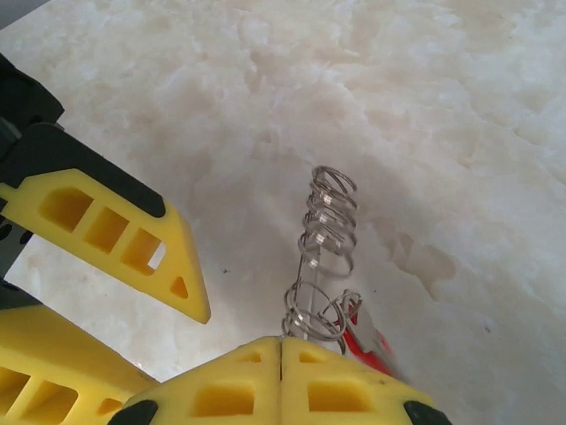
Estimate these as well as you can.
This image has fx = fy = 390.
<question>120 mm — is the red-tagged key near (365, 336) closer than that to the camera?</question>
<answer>no</answer>
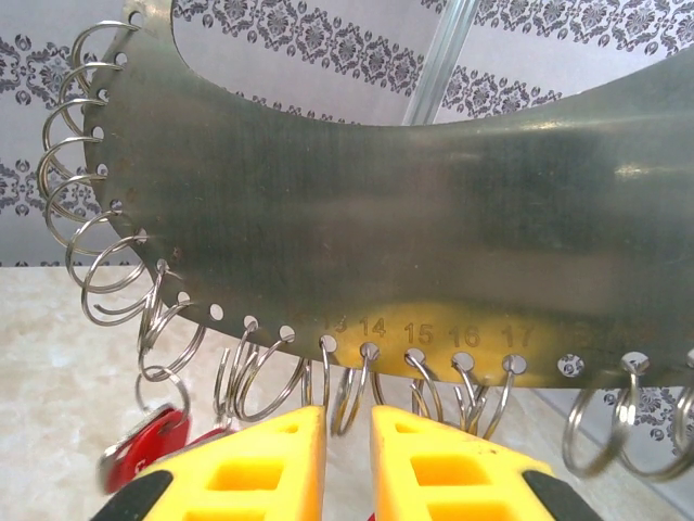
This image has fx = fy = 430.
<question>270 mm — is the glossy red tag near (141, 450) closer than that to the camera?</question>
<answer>yes</answer>
